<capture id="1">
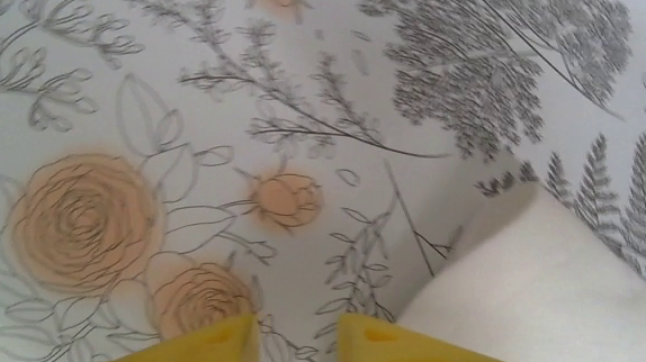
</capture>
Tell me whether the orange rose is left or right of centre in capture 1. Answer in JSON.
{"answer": "left"}
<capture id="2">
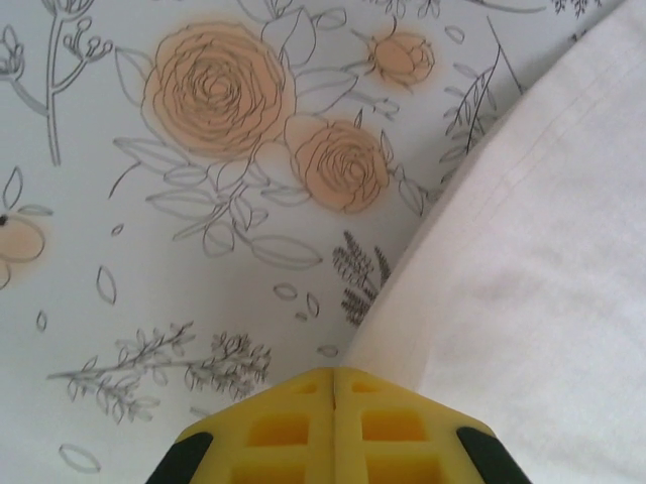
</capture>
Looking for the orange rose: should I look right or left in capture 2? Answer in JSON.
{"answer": "left"}
